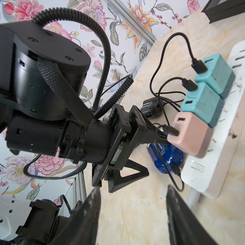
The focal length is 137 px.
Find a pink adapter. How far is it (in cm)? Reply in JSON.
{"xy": [190, 136], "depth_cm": 16.2}
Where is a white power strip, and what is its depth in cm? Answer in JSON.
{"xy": [238, 119], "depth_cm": 17.5}
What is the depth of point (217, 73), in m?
0.177
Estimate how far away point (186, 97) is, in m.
0.189
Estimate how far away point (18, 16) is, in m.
0.540
